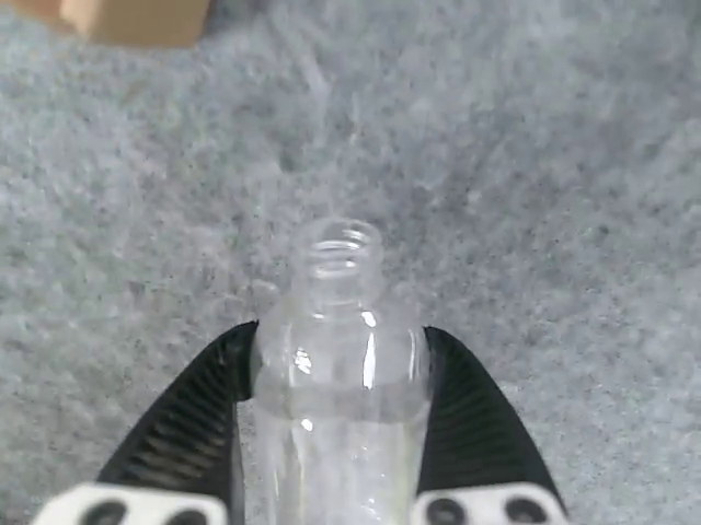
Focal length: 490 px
Prompt: Roughly how far is the spot at pixel (641,234) from the spot at pixel (652,368) in the actual scene? Roughly is fine.
Response: Approximately 5 centimetres

Prompt: How far away does the spot at pixel (124,370) sit from the point where this was shot? Roughly is fine.
Response: Approximately 16 centimetres

Prompt: I'd like the distance from the camera to the spot at pixel (533,20). Roughly is fine.
Response: Approximately 12 centimetres

Prompt: Let me know the depth of the spot at pixel (561,77). Roughly is fine.
Response: Approximately 13 centimetres

